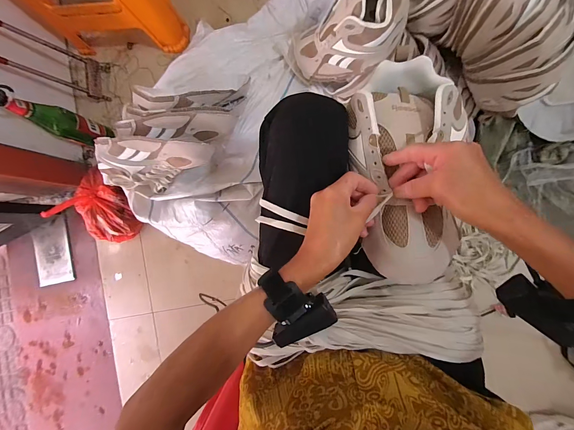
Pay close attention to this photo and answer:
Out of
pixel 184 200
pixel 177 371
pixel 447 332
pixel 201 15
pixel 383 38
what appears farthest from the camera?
pixel 201 15

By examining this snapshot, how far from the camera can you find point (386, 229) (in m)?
0.312

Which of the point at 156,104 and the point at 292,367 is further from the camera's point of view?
the point at 156,104

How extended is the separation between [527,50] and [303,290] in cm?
51.8

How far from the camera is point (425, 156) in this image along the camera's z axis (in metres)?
0.264

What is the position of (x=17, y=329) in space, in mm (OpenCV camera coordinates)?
(-804, 342, 816)

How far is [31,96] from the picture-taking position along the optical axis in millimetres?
725

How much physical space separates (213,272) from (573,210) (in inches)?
32.52

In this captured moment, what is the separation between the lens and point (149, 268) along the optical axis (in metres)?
0.782

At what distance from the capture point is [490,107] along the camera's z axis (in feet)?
1.740

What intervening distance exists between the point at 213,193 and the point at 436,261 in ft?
1.565

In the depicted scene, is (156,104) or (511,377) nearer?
(156,104)

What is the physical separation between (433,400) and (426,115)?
1.022 ft

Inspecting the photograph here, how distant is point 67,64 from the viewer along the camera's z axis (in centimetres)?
82.5

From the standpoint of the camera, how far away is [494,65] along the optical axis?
1.513ft

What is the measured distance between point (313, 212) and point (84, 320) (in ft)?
2.704

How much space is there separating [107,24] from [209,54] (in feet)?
1.108

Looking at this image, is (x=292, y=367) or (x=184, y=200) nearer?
(x=292, y=367)

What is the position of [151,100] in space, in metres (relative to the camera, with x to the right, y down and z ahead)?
(-0.258, -0.219, 0.522)

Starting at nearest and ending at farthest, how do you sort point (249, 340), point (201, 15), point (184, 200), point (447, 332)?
point (249, 340), point (447, 332), point (184, 200), point (201, 15)

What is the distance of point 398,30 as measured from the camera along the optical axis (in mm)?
496

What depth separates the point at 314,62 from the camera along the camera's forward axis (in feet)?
2.008

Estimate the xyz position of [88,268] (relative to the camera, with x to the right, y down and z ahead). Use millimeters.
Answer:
(-575, 156, 792)
